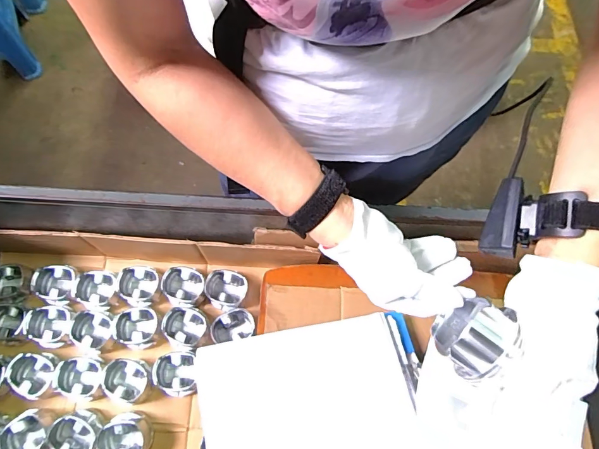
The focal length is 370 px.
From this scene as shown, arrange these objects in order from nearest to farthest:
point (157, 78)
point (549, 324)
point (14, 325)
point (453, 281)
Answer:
point (157, 78) < point (549, 324) < point (453, 281) < point (14, 325)

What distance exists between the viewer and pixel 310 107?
339 mm

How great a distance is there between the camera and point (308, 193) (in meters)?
0.333

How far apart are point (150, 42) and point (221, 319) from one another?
0.470m

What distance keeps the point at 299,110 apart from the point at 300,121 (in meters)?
0.015

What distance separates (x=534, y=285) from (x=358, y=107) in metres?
0.218

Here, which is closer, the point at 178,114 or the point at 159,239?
the point at 178,114

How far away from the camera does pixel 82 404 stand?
583 mm

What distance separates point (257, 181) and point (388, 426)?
42.2cm

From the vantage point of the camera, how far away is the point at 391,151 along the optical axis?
0.402 meters

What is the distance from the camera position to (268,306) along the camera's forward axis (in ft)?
2.061

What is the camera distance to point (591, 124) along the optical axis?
0.305 metres

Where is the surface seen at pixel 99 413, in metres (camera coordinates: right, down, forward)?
(-0.337, 0.319, 0.586)

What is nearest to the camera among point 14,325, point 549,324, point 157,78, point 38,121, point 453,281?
point 157,78

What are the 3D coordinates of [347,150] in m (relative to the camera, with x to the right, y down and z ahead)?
(0.048, -0.075, 0.398)

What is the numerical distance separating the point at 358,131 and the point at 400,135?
41mm

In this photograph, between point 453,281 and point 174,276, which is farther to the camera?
point 174,276

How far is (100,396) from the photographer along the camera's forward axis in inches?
23.24

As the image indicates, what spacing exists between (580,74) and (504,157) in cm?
115.3

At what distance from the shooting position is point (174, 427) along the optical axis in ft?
1.933

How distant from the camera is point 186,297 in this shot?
65.8cm

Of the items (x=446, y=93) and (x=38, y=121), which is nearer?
(x=446, y=93)

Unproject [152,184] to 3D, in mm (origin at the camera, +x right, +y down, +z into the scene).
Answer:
(-501, -133, 1245)
